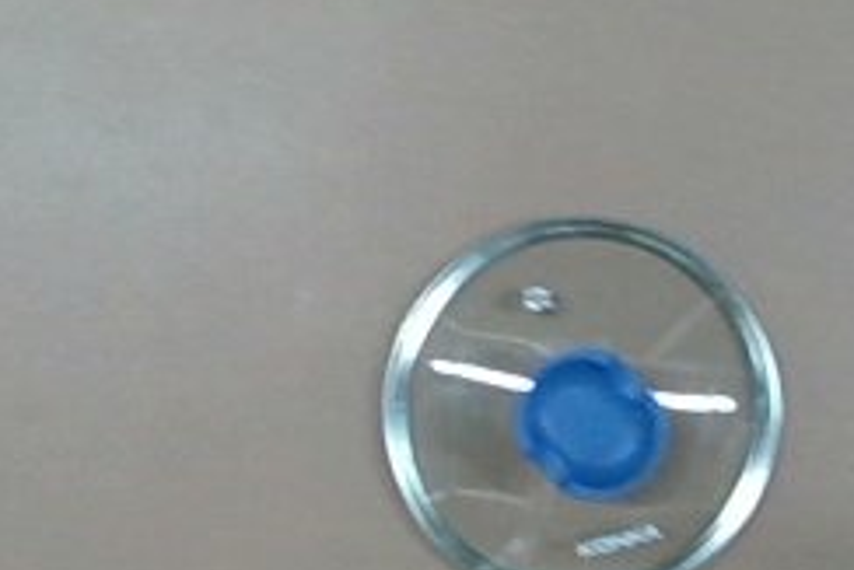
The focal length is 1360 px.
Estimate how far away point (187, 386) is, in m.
0.608
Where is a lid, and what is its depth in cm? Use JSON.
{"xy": [586, 407], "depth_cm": 55.3}
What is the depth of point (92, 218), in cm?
60.1
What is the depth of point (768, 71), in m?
0.594
